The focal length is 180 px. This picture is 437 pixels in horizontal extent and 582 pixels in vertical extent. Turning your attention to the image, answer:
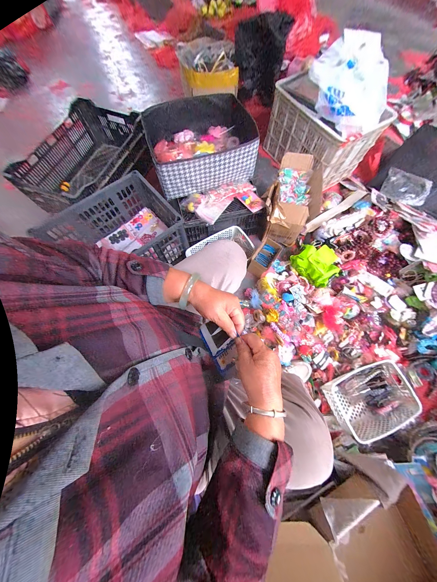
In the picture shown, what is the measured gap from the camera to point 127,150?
3.302 ft

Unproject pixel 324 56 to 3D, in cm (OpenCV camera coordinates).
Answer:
(41.5, -91.7, 71.9)

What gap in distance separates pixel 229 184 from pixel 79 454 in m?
0.963

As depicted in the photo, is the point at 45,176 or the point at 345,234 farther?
the point at 45,176

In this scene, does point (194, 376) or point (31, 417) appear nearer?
point (31, 417)

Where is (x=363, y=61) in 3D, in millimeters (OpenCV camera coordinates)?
(604, -953, 766)

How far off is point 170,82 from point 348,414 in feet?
7.643

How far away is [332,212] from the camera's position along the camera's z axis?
100.5 cm

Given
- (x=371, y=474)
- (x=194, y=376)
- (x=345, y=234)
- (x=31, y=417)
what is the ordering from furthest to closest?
(x=345, y=234) → (x=371, y=474) → (x=194, y=376) → (x=31, y=417)

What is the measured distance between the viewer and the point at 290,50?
3.413ft

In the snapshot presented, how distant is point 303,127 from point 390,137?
510mm

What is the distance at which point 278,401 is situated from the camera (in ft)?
0.869

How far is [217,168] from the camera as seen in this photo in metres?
0.737

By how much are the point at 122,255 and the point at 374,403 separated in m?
1.008

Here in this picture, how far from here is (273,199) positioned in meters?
0.792

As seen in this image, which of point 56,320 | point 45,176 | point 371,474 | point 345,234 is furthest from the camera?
point 45,176

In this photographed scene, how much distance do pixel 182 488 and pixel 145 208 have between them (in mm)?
1014

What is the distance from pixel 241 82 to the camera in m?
1.121

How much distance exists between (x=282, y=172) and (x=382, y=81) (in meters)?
0.564

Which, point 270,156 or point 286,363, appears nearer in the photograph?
point 286,363

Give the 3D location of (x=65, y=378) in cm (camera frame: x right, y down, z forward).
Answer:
(-12.7, 7.3, 15.3)

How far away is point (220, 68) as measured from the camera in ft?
3.417

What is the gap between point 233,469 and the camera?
0.777 ft
